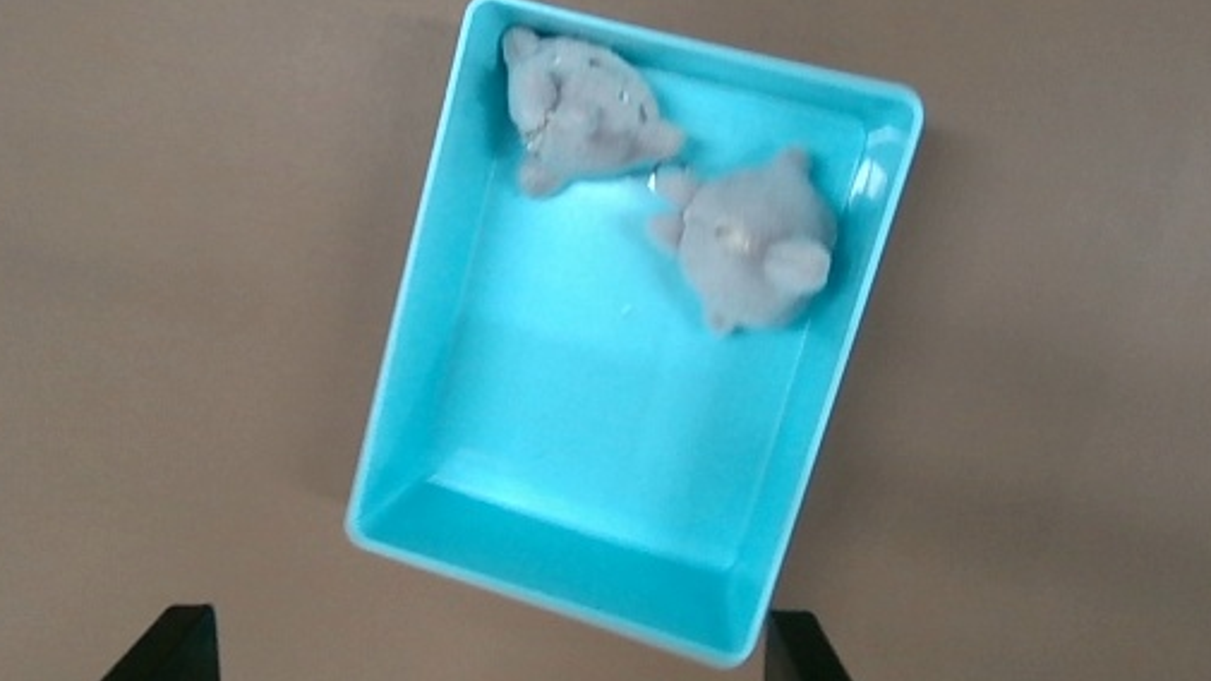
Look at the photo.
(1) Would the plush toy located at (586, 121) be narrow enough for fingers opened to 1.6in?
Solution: No
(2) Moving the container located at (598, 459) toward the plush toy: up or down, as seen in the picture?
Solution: Up
